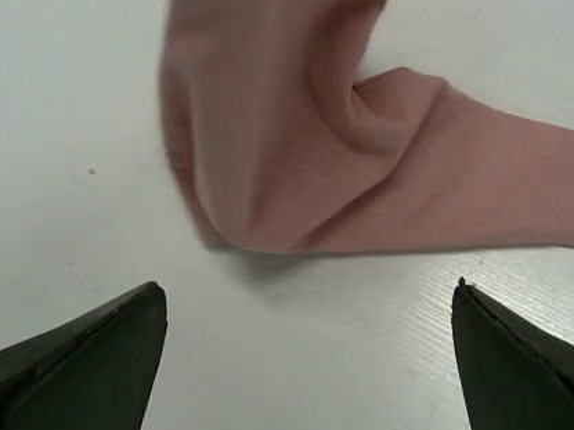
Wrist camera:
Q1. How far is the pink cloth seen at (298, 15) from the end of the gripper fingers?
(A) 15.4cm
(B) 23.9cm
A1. (A)

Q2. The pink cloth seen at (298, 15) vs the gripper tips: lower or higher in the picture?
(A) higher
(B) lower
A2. (A)

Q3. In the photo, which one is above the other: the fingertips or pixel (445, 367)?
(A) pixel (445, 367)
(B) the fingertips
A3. (B)

